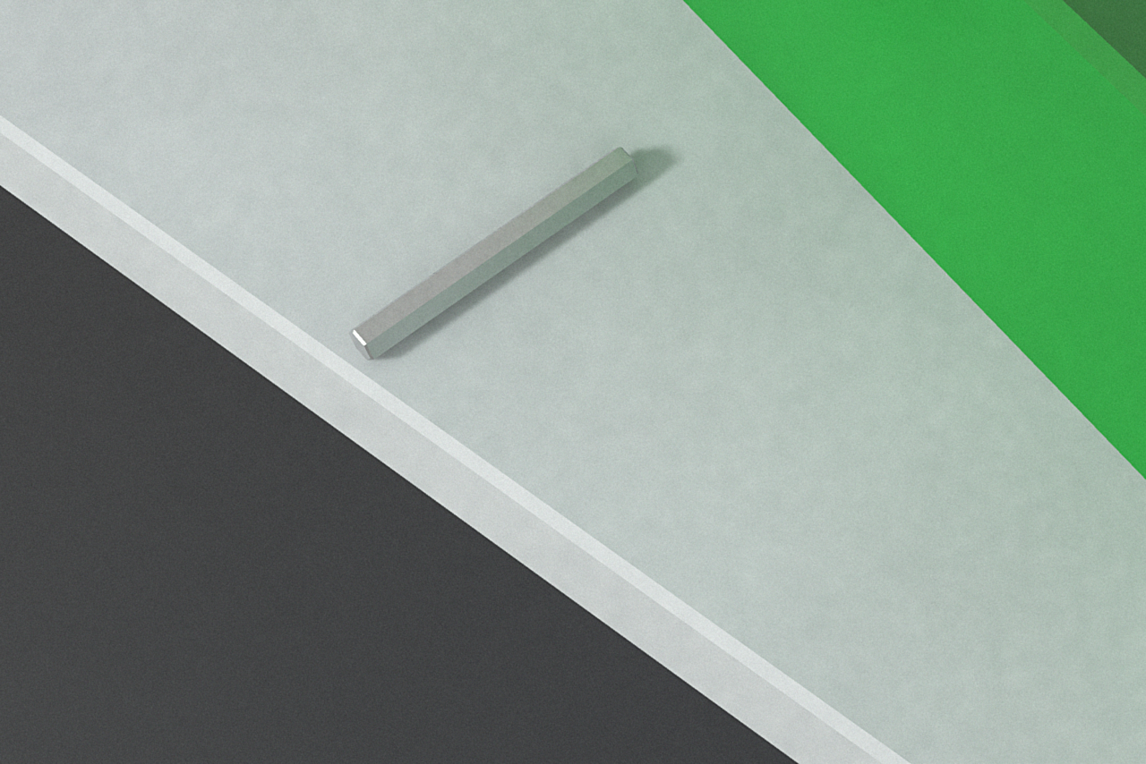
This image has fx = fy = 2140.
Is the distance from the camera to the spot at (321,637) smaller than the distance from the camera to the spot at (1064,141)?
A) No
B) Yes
A)

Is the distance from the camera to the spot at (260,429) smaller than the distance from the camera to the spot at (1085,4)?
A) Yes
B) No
B)

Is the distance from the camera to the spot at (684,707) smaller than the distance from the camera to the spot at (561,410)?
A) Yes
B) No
B)

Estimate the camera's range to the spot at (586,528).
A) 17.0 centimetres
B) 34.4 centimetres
B)

